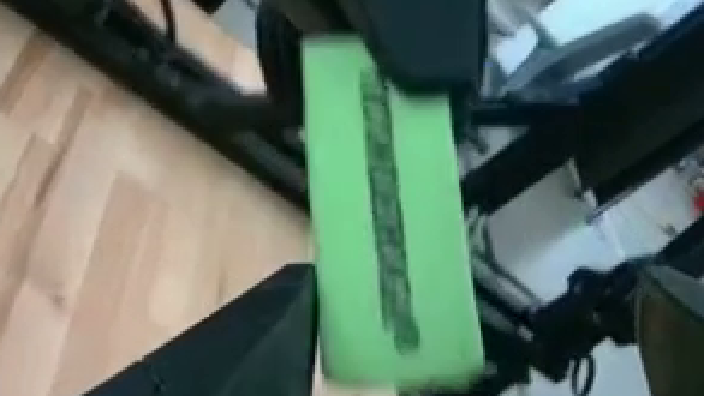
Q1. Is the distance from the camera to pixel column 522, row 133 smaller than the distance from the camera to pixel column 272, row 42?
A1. no

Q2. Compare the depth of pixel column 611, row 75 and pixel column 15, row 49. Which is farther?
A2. pixel column 611, row 75

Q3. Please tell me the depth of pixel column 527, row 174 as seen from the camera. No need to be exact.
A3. 66 cm

